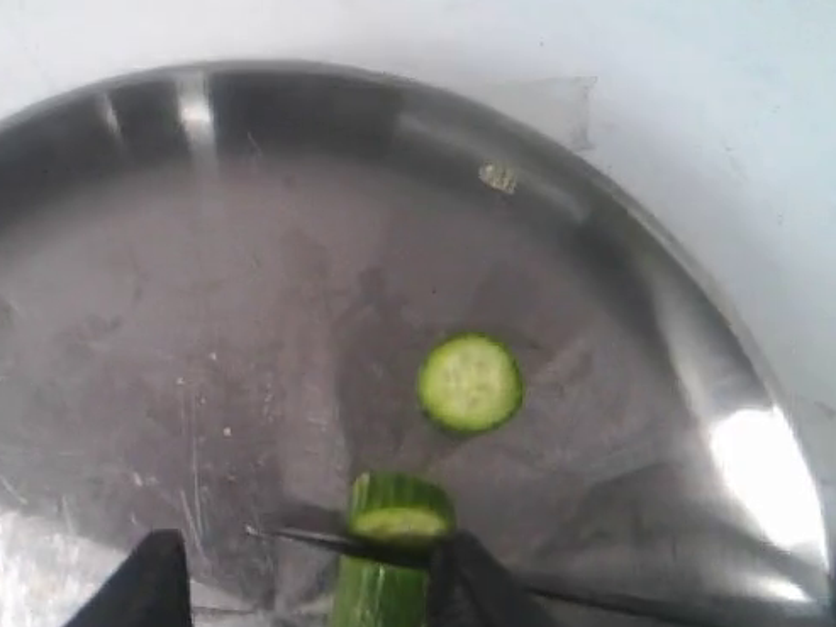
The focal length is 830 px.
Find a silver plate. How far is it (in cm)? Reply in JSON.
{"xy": [156, 305], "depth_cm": 20.4}
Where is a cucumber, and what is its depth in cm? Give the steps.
Pixel: (468, 377)
Edges: (421, 403), (515, 365)
Span in the image = √((515 - 421)² + (403 - 365)²) = 101 px
Physical span ≈ 2.4 cm
Depth = focal length · physical span / span in the image = 830 · 2.4 / 101 = 19.7 cm
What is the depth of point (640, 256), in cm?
21.3
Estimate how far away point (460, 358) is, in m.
0.201
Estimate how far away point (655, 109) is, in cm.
22.0
